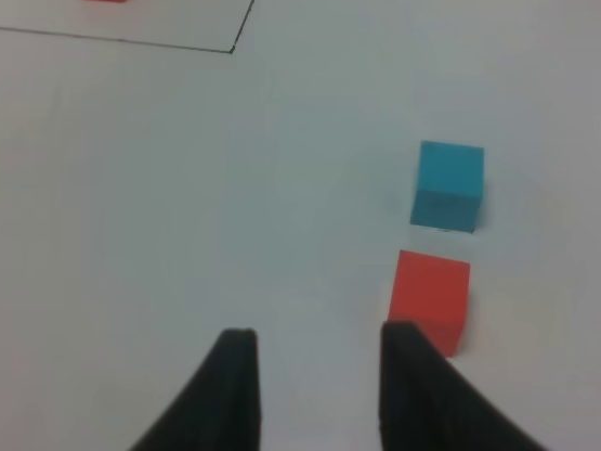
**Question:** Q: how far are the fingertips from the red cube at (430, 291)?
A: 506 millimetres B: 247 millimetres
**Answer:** B

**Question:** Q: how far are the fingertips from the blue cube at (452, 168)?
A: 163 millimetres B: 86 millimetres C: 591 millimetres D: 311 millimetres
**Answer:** D

